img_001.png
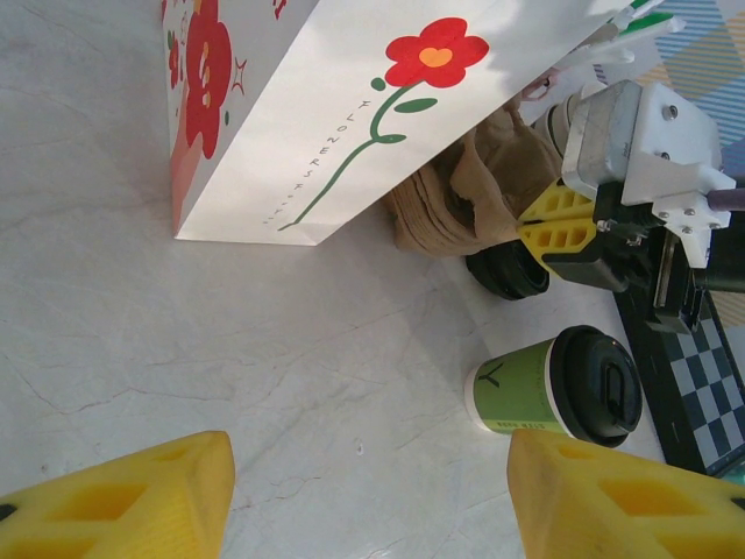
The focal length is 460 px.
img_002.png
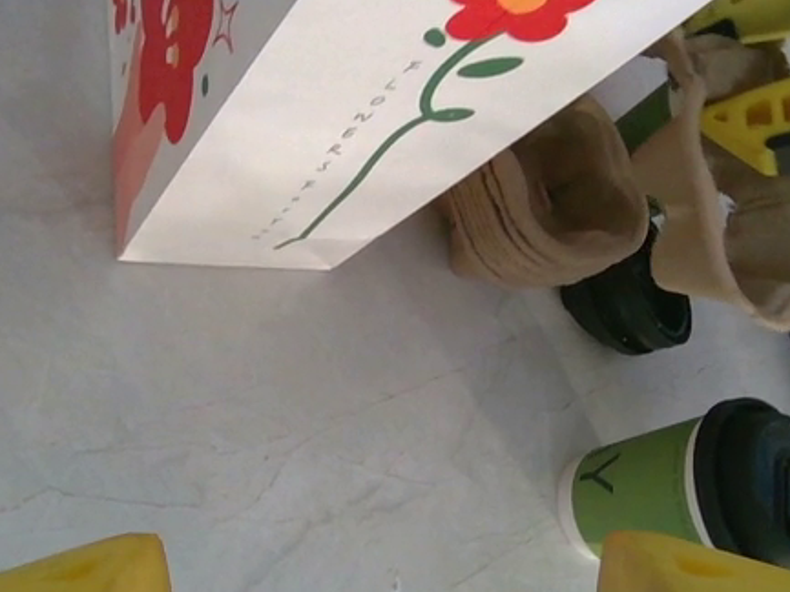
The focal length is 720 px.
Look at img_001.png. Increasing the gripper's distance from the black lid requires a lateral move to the left.
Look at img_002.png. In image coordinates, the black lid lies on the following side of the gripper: right.
